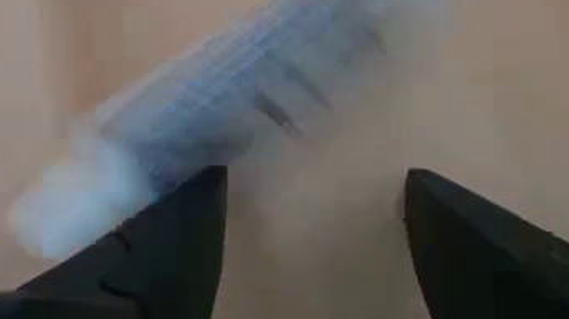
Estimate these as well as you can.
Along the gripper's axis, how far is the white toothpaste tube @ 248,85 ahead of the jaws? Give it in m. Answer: 0.02
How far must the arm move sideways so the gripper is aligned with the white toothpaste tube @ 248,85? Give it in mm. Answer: 17 left
